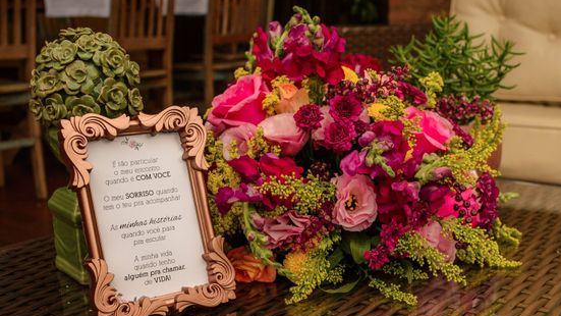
Give the depth of the pink rose at column 239, row 103 relative to the camera. Measure in centimetres.
Answer: 113.6
Checking: how far is the framed text sign at column 145, row 214 from the pink rose at column 239, row 103? Measure in centimetres.
Answer: 16.5
Relative to the camera, is the copper colored frame at column 96, row 261 nearer than the green foliage at column 457, row 59? Reply YES or NO.
Answer: YES
Could you estimate how far the framed text sign is from the camera? Measure in centimetres.
Answer: 105.6
Estimate, in the real 3D scene, the distance from the flower bouquet at column 347, row 169 to the green foliage at column 457, row 59. Measure in centimetres.
Answer: 39.8
